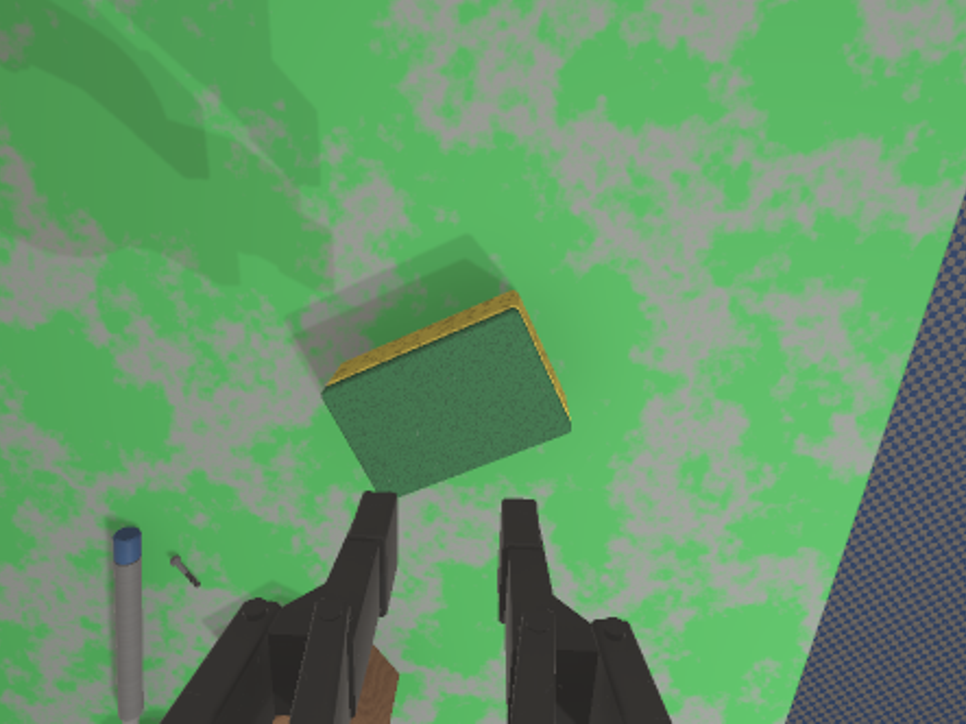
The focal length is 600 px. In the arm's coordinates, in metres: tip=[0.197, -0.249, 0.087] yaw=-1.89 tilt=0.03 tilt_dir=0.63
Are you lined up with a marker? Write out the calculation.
Marker: pixel (129, 622)
Where the gripper would land: (468, 397)
Offset right in the image ≈ -0.174 m
Offset up in the image ≈ -0.151 m
Image right, in the arm's axes = (cos(yaw), sin(yaw)) = (cos(-1.89), sin(-1.89)) = (-0.314, -0.949)
Image up, in the arm's axes = (-sin(yaw), cos(yaw)) = (0.949, -0.314)
Move = offset right × image right + offset up × image up = -0.174 × (-0.314, -0.949) + (-0.151) × (0.949, -0.314) = (-0.089, 0.213) m
Goal = tip + move = (0.197, -0.249) + (-0.089, 0.213) = (0.108, -0.036) m
Distance to move = √((-0.089)² + 0.213²) = 0.231 m
Lined up (within 0.02 m)? 0.231 ≥ 0.02, so no
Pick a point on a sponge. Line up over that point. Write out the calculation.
Sponge: pixel (450, 397)
Where the gripper would land: (468, 397)
Offset right in the image ≈ -0.008 m
Offset up in the image ≈ -0.002 m
Image right, in the arm's axes = (cos(yaw), sin(yaw)) = (cos(-1.89), sin(-1.89)) = (-0.314, -0.949)
Image up, in the arm's axes = (-sin(yaw), cos(yaw)) = (0.949, -0.314)
Move = offset right × image right + offset up × image up = -0.008 × (-0.314, -0.949) + (-0.002) × (0.949, -0.314) = (0.001, 0.008) m
Goal = tip + move = (0.197, -0.249) + (0.001, 0.008) = (0.198, -0.241) m
Distance to move = √(0.001² + 0.008²) = 0.008 m
Lined up before moving (within 0.02 m)? 0.008 < 0.02, so yes
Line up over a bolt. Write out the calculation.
Bolt: pixel (184, 570)
Where the gripper would land: (468, 397)
Offset right in the image ≈ -0.146 m
Offset up in the image ≈ -0.123 m
Image right, in the arm's axes = (cos(yaw), sin(yaw)) = (cos(-1.89), sin(-1.89)) = (-0.314, -0.949)
Image up, in the arm's axes = (-sin(yaw), cos(yaw)) = (0.949, -0.314)
Move = offset right × image right + offset up × image up = -0.146 × (-0.314, -0.949) + (-0.123) × (0.949, -0.314) = (-0.071, 0.177) m
Goal = tip + move = (0.197, -0.249) + (-0.071, 0.177) = (0.126, -0.072) m
Distance to move = √((-0.071)² + 0.177²) = 0.191 m
Lined up before moving (within 0.02 m)? 0.191 ≥ 0.02, so no
